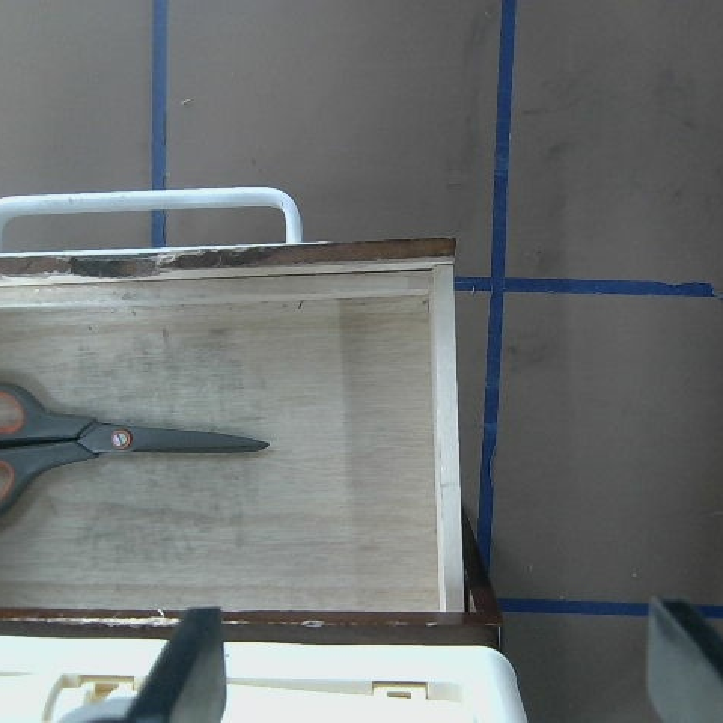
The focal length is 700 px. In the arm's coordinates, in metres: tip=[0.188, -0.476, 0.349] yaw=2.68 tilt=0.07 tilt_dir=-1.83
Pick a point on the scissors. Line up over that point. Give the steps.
Scissors: pixel (6, 437)
Where the gripper would land: (411, 454)
Gap right in the picture: about -0.220 m
Gap up in the picture: about 0.013 m
Picture right, in the arm's axes = (cos(yaw), sin(yaw)) = (cos(2.68), sin(2.68)) = (-0.895, 0.445)
Picture up, in the arm's axes = (-sin(yaw), cos(yaw)) = (-0.445, -0.895)
Move = gap right * picture right + gap up * picture up = -0.220 * (-0.895, 0.445) + 0.013 * (-0.445, -0.895) = (0.191, -0.110) m
Target = tip + move = (0.188, -0.476) + (0.191, -0.110) = (0.379, -0.586) m
Length of the move = sqrt(0.191^2 + (-0.110)^2) = 0.220 m
Lined up to begin with (within 0.02 m)? 0.220 >= 0.02, so no
